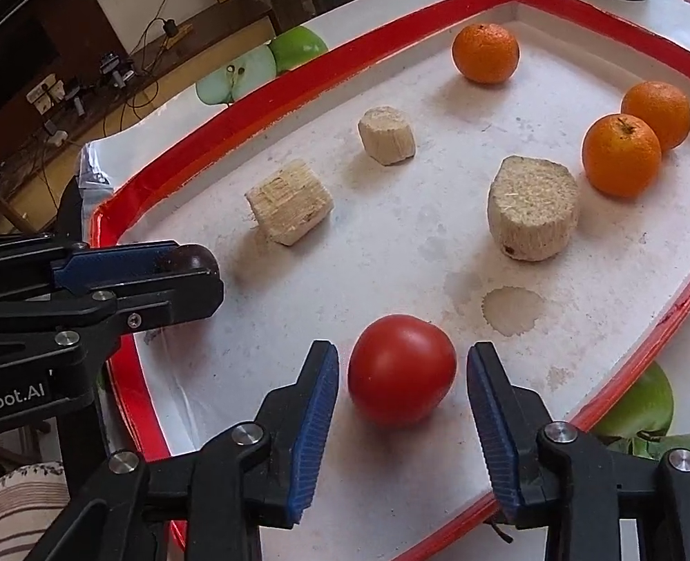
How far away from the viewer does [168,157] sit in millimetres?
201

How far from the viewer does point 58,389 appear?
3.29 inches

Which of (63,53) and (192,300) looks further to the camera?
(63,53)

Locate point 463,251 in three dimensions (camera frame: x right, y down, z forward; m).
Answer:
(0.045, -0.011, 0.158)

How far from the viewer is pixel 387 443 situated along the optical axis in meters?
0.13

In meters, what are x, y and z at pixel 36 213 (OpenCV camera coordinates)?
(-1.340, -0.247, 1.462)

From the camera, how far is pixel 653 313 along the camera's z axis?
0.12 metres

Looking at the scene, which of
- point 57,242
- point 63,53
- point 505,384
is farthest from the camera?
point 63,53

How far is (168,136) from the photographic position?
0.25 m

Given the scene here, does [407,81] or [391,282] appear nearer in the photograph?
[391,282]

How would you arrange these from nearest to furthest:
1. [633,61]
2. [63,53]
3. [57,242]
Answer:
[57,242] → [633,61] → [63,53]

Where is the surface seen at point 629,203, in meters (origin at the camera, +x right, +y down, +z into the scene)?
(0.117, -0.030, 0.145)

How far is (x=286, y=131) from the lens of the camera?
0.732ft

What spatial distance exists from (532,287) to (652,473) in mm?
90

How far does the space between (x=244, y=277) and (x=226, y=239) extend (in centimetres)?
2.6

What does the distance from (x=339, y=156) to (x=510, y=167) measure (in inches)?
3.65

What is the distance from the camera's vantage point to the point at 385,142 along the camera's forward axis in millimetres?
181

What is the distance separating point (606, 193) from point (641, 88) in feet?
0.18

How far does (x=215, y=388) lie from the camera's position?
15.9 centimetres

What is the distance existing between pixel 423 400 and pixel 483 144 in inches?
4.96

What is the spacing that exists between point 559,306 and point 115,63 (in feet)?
6.09

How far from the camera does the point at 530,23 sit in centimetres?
22.3

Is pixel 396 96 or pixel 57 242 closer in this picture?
pixel 57 242
